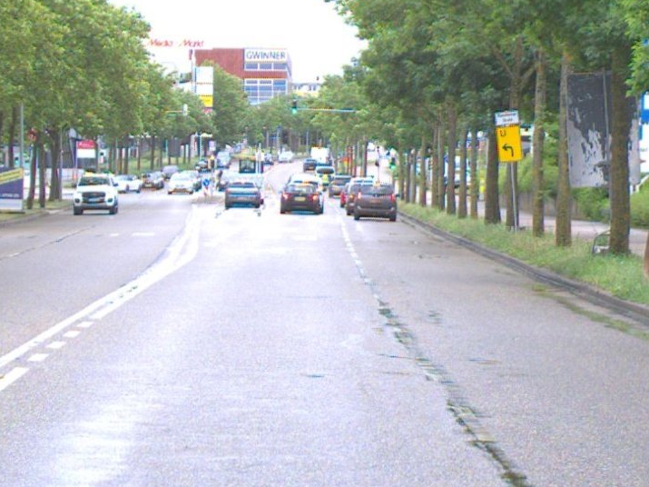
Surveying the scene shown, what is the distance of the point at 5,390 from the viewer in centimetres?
2163

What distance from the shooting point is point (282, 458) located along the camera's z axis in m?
17.2

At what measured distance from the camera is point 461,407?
21537 mm

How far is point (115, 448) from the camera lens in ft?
57.1

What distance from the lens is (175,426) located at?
18.9 metres
